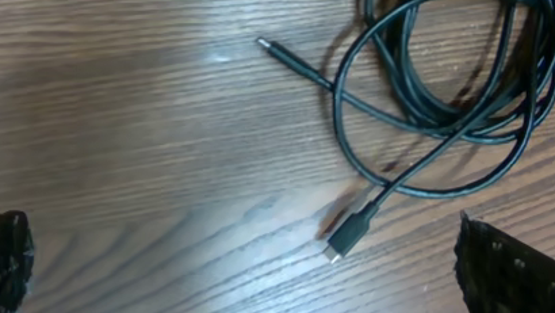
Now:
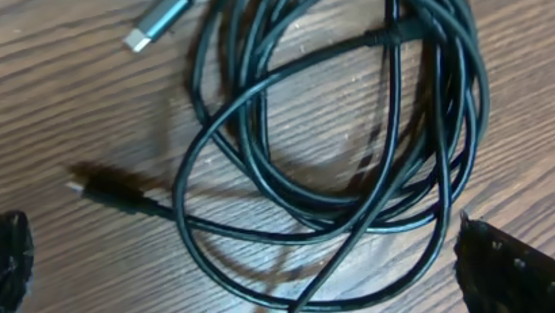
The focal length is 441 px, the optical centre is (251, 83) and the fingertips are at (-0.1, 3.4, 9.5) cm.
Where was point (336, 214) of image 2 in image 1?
[441, 118]
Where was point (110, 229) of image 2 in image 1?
[269, 88]
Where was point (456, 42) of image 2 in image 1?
out of view
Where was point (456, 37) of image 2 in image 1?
out of view
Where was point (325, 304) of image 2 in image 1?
[414, 189]
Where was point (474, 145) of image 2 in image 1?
out of view
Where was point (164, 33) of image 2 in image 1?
out of view
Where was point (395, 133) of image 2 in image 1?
[497, 74]
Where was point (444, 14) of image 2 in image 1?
out of view
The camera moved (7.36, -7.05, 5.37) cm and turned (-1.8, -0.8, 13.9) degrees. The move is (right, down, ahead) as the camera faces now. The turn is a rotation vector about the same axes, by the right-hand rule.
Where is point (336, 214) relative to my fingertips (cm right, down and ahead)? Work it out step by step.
In image 1: (441, 118)
Lens distortion: small
With the camera's turn undone = (441, 118) rotated by (1.8, 0.8, -13.9) degrees = (449, 57)
Disparity in y = 57 - 214 = -157 px
Pixels from centre = 57 - 83 = -26 px
Depth = (focal length · move down - pixels from centre · move ahead) / disparity = (441 · (-7.05) - (-26) · 5.37) / (-157) = (-3109.05 - (-139.62)) / (-157) = -2969.43 / (-157) = 18.9 cm
Right of the camera = (x - centre x) · depth / focal length = (336 - 251) · 18.9 / 441 = 3.6 cm
Down from the camera = (y - centre y) · depth / focal length = (214 - 83) · 18.9 / 441 = 5.6 cm
From the fingertips = (right, down, depth) - fingertips = (3.6, 5.6, 18.9) - (-0.1, 3.4, 9.5) = (3.7, 2.2, 9.4) cm
Between the fingers? no
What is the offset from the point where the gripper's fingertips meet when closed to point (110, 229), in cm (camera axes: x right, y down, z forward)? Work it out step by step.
In image 1: (269, 88)
Lens distortion: small
With the camera's turn undone = (269, 88) rotated by (1.8, 0.8, -13.9) degrees = (274, 69)
Disparity in x = 274 - 110 = 164 px
Pixels from centre = 274 - 251 = 23 px
Depth = (focal length · move right - pixels from centre · move ahead) / disparity = (441 · 7.36 - 23 · 5.37) / 164 = (3245.76 - 123.51) / 164 = 3122.25 / 164 = 19.0 cm
Right of the camera = (x - centre x) · depth / focal length = (110 - 251) · 19.0 / 441 = -6.1 cm
Down from the camera = (y - centre y) · depth / focal length = (229 - 83) · 19.0 / 441 = 6.3 cm
From the fingertips = (right, down, depth) - fingertips = (-6.1, 6.3, 19.0) - (-0.1, 3.4, 9.5) = (-6.0, 2.9, 9.5) cm
Between the fingers? no
